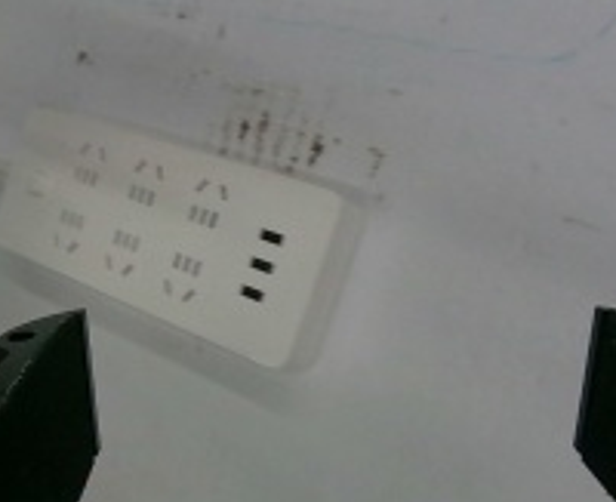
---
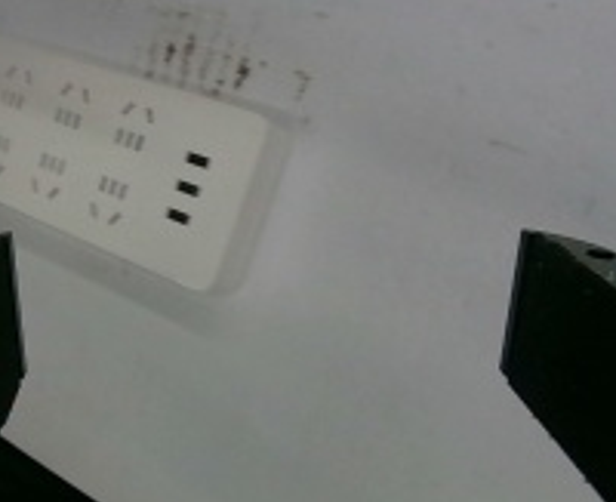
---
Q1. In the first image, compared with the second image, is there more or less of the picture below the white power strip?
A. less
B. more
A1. A

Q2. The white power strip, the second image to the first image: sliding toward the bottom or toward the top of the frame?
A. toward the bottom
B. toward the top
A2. A

